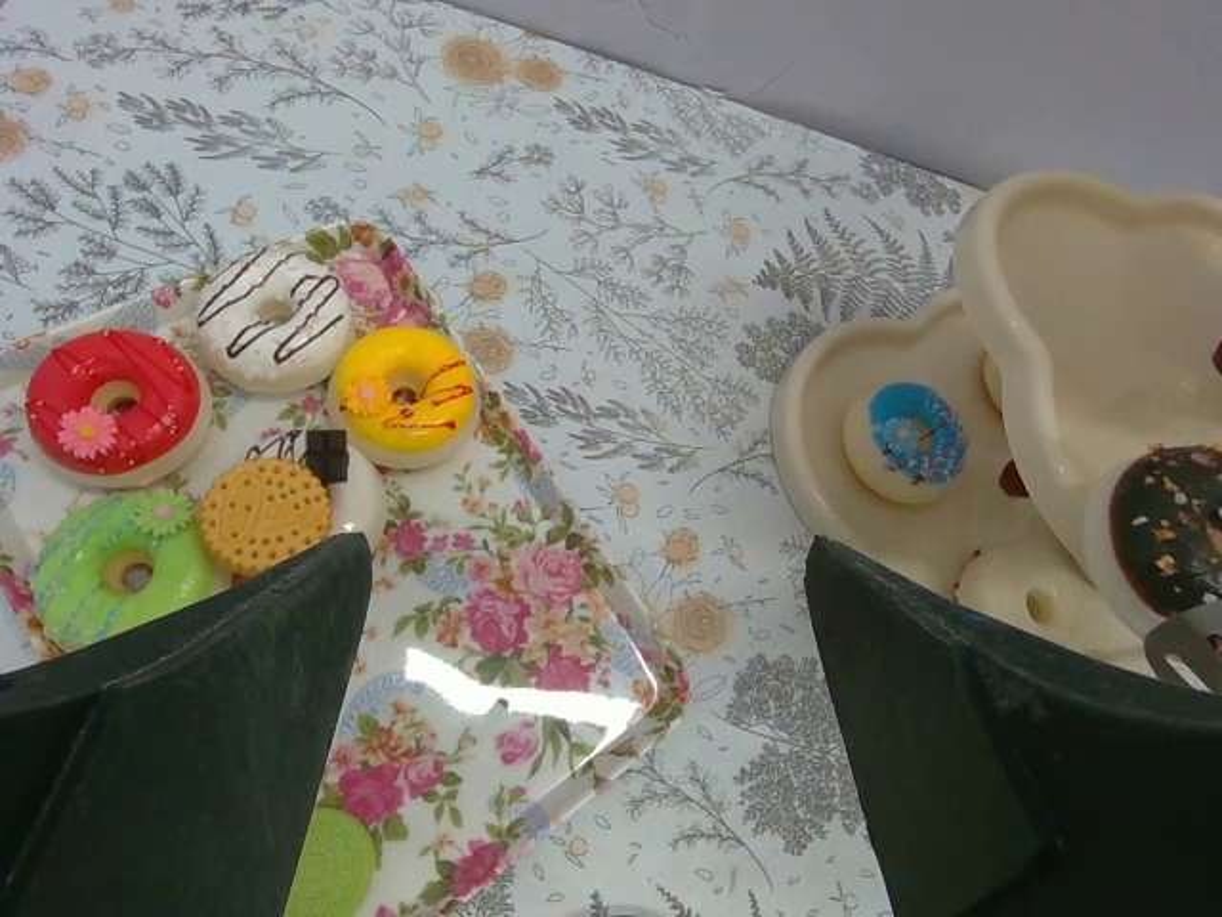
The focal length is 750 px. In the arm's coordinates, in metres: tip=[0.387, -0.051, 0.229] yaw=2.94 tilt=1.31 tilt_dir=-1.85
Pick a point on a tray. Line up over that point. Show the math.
Tray: at (478, 734)
Spot straight below the gripper: (464, 686)
Gap right in the picture ≈ 0.008 m
Gap up in the picture ≈ -0.020 m
Picture right, in the arm's axes = (cos(yaw), sin(yaw)) = (cos(2.94), sin(2.94)) = (-0.980, 0.200)
Picture up, in the arm's axes = (-sin(yaw), cos(yaw)) = (-0.200, -0.980)
Move = gap right · picture right + gap up · picture up = 0.008 · (-0.980, 0.200) + (-0.020) · (-0.200, -0.980) = (-0.004, 0.021) m
Goal = tip + move = (0.387, -0.051) + (-0.004, 0.021) = (0.383, -0.030) m
Length of the move = √((-0.004)² + 0.021²) = 0.021 m
Lined up already (within 0.02 m)? 0.021 ≥ 0.02, so no
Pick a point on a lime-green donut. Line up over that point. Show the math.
Lime-green donut: at (90, 600)
Spot straight below the gripper: (464, 686)
Gap right in the picture ≈ -0.143 m
Gap up in the picture ≈ 0.020 m
Picture right, in the arm's axes = (cos(yaw), sin(yaw)) = (cos(2.94), sin(2.94)) = (-0.980, 0.200)
Picture up, in the arm's axes = (-sin(yaw), cos(yaw)) = (-0.200, -0.980)
Move = gap right · picture right + gap up · picture up = -0.143 · (-0.980, 0.200) + 0.020 · (-0.200, -0.980) = (0.136, -0.048) m
Goal = tip + move = (0.387, -0.051) + (0.136, -0.048) = (0.523, -0.099) m
Length of the move = √(0.136² + (-0.048)²) = 0.144 m
Lined up already (within 0.02 m)? 0.144 ≥ 0.02, so no
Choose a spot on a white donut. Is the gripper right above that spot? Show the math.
White donut: at (273, 316)
Spot straight below the gripper: (464, 686)
Gap right in the picture ≈ -0.101 m
Gap up in the picture ≈ 0.154 m
Picture right, in the arm's axes = (cos(yaw), sin(yaw)) = (cos(2.94), sin(2.94)) = (-0.980, 0.200)
Picture up, in the arm's axes = (-sin(yaw), cos(yaw)) = (-0.200, -0.980)
Move = gap right · picture right + gap up · picture up = -0.101 · (-0.980, 0.200) + 0.154 · (-0.200, -0.980) = (0.068, -0.171) m
Goal = tip + move = (0.387, -0.051) + (0.068, -0.171) = (0.455, -0.222) m
Length of the move = √(0.068² + (-0.171)²) = 0.184 m
Lined up (within 0.02 m)? 0.184 ≥ 0.02, so no
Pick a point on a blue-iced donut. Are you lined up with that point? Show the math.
Blue-iced donut: at (905, 438)
Spot straight below the gripper: (464, 686)
Gap right in the picture ≈ 0.218 m
Gap up in the picture ≈ 0.130 m
Picture right, in the arm's axes = (cos(yaw), sin(yaw)) = (cos(2.94), sin(2.94)) = (-0.980, 0.200)
Picture up, in the arm's axes = (-sin(yaw), cos(yaw)) = (-0.200, -0.980)
Move = gap right · picture right + gap up · picture up = 0.218 · (-0.980, 0.200) + 0.130 · (-0.200, -0.980) = (-0.240, -0.084) m
Goal = tip + move = (0.387, -0.051) + (-0.240, -0.084) = (0.147, -0.135) m
Length of the move = √((-0.240)² + (-0.084)²) = 0.254 m
Lined up (within 0.02 m)? 0.254 ≥ 0.02, so no
